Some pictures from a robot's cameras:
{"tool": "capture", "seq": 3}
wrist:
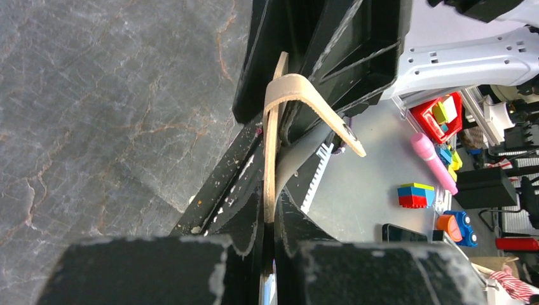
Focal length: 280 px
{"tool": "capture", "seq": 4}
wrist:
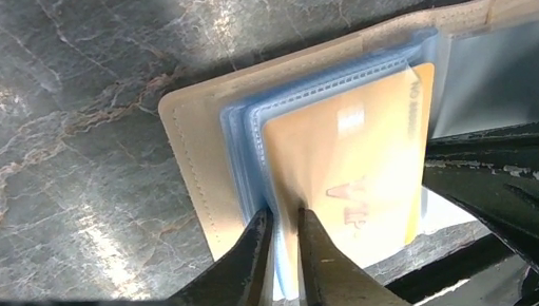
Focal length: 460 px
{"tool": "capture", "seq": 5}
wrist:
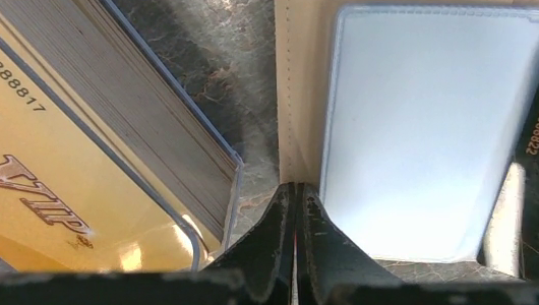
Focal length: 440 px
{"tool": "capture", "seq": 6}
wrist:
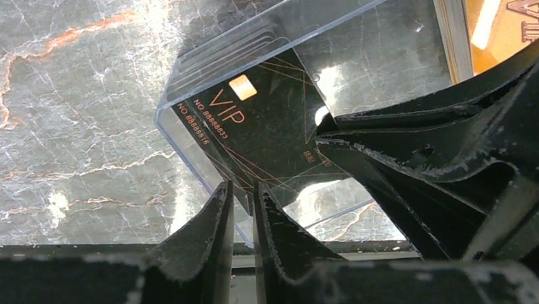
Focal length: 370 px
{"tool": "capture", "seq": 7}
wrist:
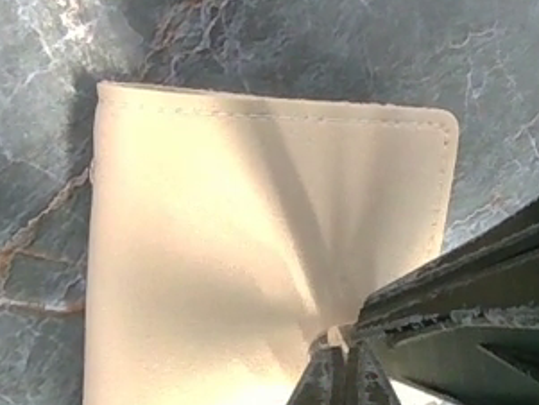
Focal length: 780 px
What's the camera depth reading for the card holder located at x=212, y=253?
I'd say 5.8 in.
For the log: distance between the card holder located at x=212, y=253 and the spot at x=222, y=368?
Roughly 1.0 in in a straight line.
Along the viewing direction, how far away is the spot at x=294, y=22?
Roughly 6.2 in from the viewpoint.
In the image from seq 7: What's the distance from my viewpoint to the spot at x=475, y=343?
Approximately 5.0 in.
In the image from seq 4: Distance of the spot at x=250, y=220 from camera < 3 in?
no
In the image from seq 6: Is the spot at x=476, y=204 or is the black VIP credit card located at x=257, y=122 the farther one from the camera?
My answer is the black VIP credit card located at x=257, y=122.
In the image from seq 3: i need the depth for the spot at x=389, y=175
Its depth is about 24.0 in.
